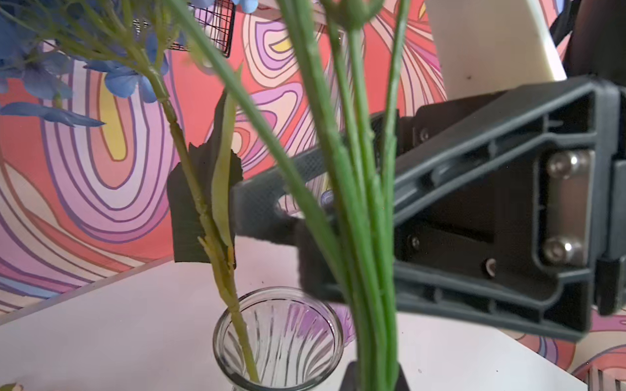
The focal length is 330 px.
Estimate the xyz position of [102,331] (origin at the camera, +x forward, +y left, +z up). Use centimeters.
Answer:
(51.6, 28.1, -17.4)

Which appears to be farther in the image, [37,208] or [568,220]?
[37,208]

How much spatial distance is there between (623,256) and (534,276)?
0.031 m

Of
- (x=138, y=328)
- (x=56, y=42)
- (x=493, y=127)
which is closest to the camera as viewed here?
(x=493, y=127)

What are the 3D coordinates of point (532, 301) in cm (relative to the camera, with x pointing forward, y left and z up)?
(8.0, -5.9, -2.7)

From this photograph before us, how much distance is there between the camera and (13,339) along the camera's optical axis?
49.3cm

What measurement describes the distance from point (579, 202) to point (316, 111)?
0.075 m

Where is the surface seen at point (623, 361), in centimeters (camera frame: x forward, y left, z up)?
(52.0, -57.3, -28.9)

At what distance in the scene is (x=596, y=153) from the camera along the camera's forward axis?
0.252ft

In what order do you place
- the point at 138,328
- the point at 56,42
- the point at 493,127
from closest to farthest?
1. the point at 493,127
2. the point at 56,42
3. the point at 138,328

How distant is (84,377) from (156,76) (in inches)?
15.52

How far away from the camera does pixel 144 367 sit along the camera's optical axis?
47.4 centimetres

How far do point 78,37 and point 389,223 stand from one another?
22.6cm

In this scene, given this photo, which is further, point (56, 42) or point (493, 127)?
point (56, 42)

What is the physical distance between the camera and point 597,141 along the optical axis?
0.252ft

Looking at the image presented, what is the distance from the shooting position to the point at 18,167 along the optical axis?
1.630 ft

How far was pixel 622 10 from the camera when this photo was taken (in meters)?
0.119

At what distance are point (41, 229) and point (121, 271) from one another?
0.138m

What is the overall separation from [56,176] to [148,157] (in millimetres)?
119

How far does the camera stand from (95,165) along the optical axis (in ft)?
1.828

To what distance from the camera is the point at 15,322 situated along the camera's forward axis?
20.32 inches

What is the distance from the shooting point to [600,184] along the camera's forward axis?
0.079m

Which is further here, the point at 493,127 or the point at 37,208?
the point at 37,208
